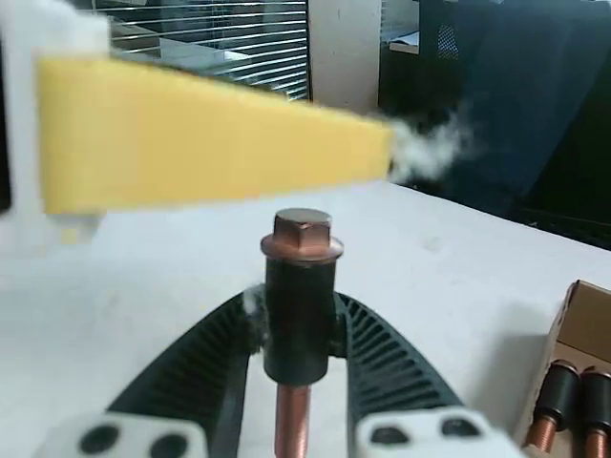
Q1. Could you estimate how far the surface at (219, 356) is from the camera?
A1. Roughly 99 mm

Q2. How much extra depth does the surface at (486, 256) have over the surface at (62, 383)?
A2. Roughly 112 mm

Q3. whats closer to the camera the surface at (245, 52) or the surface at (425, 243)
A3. The surface at (425, 243)

